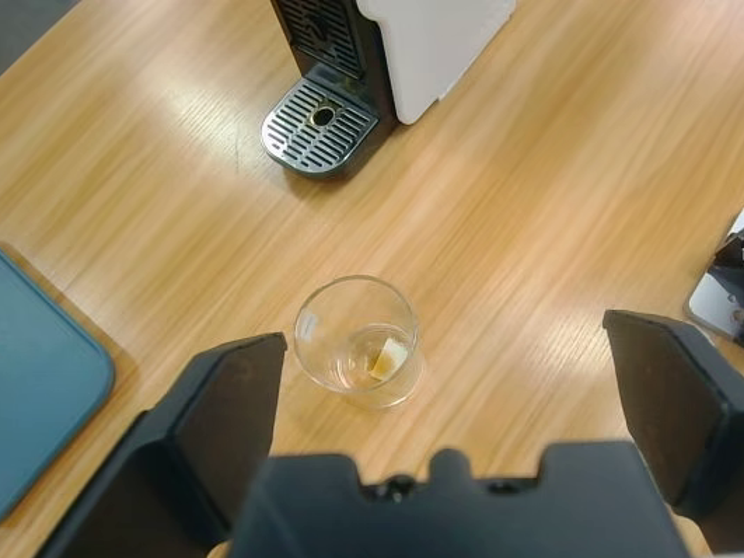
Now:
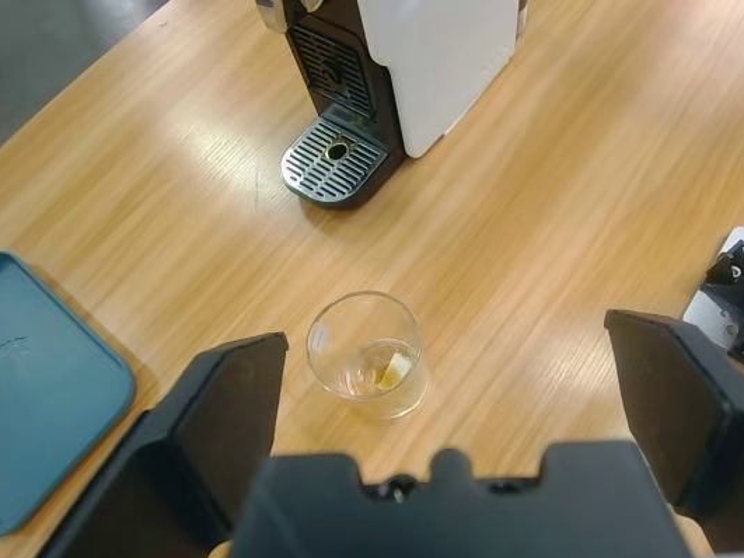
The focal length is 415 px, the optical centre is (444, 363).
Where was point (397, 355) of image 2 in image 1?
[390, 340]
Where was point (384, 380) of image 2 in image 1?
[377, 367]
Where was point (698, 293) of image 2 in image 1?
[705, 276]
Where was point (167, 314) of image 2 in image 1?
[145, 295]
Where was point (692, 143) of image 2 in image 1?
[704, 112]
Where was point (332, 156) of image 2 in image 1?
[318, 121]
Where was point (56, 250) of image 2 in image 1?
[25, 225]
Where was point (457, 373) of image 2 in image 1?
[453, 359]
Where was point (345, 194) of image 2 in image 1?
[332, 164]
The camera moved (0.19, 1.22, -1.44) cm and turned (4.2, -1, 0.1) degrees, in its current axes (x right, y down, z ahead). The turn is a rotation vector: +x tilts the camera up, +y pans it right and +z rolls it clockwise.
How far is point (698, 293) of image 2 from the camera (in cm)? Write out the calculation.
In image 1: (705, 276)
Lens distortion: small
Corrected for the turn = (705, 276) rotated by (-4.2, 1, -0.1) degrees = (712, 306)
Disparity in x = 712 - 698 = 14 px
Pixels from centre = 712 - 444 = 268 px
Depth = (focal length × move right - pixels from centre × move ahead) / disparity = (415 × 0.19 - 268 × (-1.44)) / 14 = (78.85 - (-385.92)) / 14 = 464.77 / 14 = 33.2 cm
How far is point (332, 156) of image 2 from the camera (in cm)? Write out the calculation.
In image 1: (318, 121)
Lens distortion: small
Corrected for the turn = (318, 121) rotated by (-4.2, 1, -0.1) degrees = (330, 161)
Disparity in y = 161 - 156 = 5 px, too small to triangulate
Depth ≈ 37.9 cm
